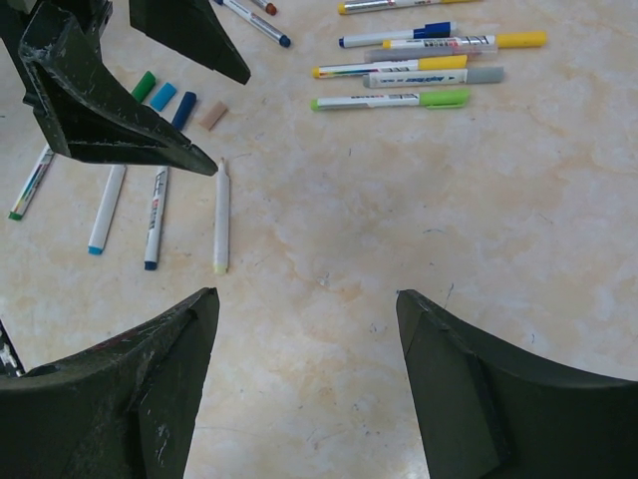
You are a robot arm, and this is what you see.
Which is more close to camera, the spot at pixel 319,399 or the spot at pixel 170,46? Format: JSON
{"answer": "spot at pixel 170,46"}
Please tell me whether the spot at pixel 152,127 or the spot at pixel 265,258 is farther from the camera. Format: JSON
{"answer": "spot at pixel 265,258"}
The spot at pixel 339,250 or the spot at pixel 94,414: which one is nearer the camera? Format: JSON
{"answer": "spot at pixel 94,414"}
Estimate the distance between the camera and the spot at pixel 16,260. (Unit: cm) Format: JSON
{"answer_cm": 39.6}
